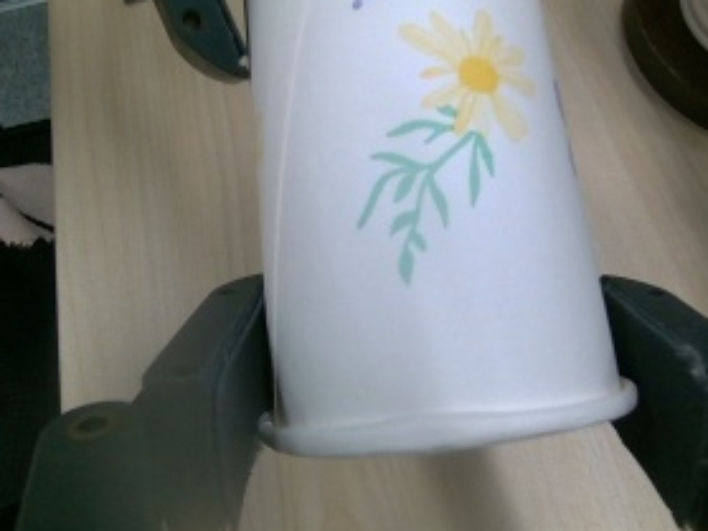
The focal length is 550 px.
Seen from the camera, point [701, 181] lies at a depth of 6.9 inches.
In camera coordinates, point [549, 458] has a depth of 5.8 inches.
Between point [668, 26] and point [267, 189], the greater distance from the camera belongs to point [668, 26].
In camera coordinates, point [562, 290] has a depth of 2.4 inches.
